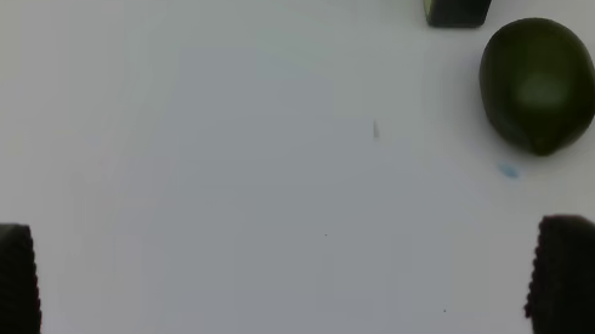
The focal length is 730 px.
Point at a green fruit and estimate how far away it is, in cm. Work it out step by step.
Location: (538, 74)
Endpoints: (522, 20), (555, 150)
Apparent size = √((555 − 522)² + (150 − 20)²) = 134 px
Real size ≈ 7.2 cm
Distance = focal length × real size ÷ apparent size = 730 × 7.2 ÷ 134 = 39.2 cm
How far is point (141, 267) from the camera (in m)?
0.369
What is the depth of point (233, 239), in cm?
37.5
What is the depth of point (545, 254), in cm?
12.0
